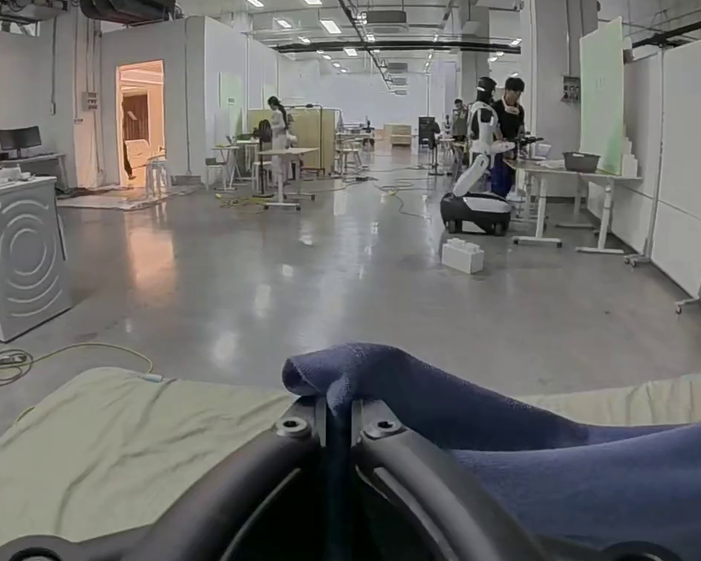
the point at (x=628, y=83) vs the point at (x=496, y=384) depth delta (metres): 1.34
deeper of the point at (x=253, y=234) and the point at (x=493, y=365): point at (x=253, y=234)
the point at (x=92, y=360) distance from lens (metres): 1.81
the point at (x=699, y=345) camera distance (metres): 1.83
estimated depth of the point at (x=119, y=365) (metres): 1.81
